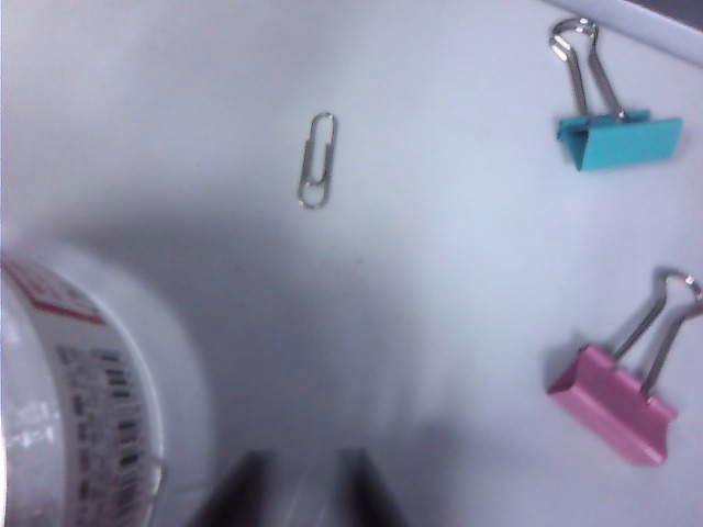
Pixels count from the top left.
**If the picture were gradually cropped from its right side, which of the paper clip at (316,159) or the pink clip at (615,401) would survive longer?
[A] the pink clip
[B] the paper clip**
B

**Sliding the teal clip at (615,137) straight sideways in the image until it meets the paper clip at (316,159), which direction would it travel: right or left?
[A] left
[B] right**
A

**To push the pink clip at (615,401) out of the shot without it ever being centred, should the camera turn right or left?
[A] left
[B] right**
A

